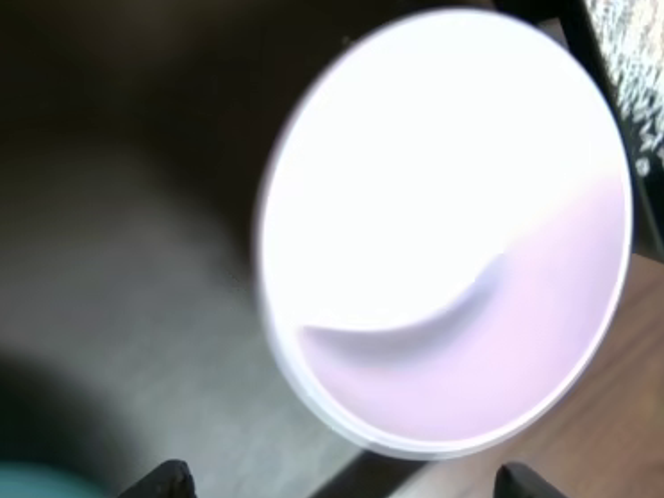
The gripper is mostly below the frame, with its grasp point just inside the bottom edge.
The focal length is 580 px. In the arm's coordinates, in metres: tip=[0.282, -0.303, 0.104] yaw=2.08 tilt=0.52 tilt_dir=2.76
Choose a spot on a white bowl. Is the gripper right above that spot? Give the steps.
White bowl: pixel (448, 236)
Spot straight below the gripper: (208, 355)
Gap right in the picture ~ 0.085 m
Gap up in the picture ~ 0.037 m
Picture right, in the arm's axes = (cos(yaw), sin(yaw)) = (cos(2.08), sin(2.08)) = (-0.487, 0.873)
Picture up, in the arm's axes = (-sin(yaw), cos(yaw)) = (-0.873, -0.487)
Move = gap right * picture right + gap up * picture up = 0.085 * (-0.487, 0.873) + 0.037 * (-0.873, -0.487) = (-0.074, 0.056) m
Goal = tip + move = (0.282, -0.303) + (-0.074, 0.056) = (0.208, -0.247) m
Length of the move = sqrt((-0.074)**2 + 0.056**2) = 0.093 m
Lined up (within 0.02 m)? 0.093 >= 0.02, so no
